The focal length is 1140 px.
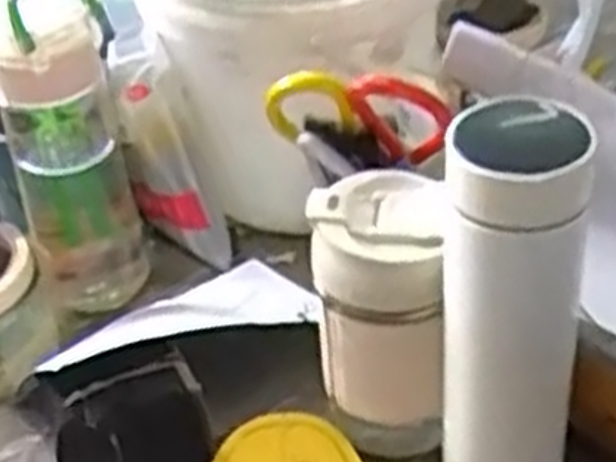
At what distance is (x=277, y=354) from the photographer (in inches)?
27.20

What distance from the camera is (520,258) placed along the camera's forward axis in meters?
0.500

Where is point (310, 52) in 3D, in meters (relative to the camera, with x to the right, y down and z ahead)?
(0.001, -0.110, 0.702)

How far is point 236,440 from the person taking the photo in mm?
654

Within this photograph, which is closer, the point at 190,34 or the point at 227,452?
the point at 227,452

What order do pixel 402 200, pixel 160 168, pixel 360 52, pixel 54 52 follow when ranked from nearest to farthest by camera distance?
pixel 402 200 < pixel 54 52 < pixel 360 52 < pixel 160 168

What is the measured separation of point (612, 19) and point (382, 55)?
1.112ft

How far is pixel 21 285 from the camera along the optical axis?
2.282ft

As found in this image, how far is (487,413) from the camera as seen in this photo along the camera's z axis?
574 millimetres

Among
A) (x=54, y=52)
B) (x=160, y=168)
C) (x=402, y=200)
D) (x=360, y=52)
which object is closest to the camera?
(x=402, y=200)

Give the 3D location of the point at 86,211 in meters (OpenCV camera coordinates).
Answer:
(-0.152, -0.014, 0.775)

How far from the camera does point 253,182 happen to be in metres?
0.782

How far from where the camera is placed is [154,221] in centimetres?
82.4

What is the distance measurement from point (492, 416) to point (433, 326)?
0.054 metres

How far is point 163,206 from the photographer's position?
802 mm

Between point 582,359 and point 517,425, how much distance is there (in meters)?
0.049

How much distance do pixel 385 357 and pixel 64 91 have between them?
0.254 meters

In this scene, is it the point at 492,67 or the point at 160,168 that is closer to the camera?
the point at 492,67

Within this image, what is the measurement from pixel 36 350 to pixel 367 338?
232mm

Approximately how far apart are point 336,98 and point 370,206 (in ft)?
0.251

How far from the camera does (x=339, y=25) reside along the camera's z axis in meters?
0.702

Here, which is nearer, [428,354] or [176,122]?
[428,354]

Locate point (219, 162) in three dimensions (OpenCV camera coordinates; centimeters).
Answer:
(-6.0, -4.7, 77.9)
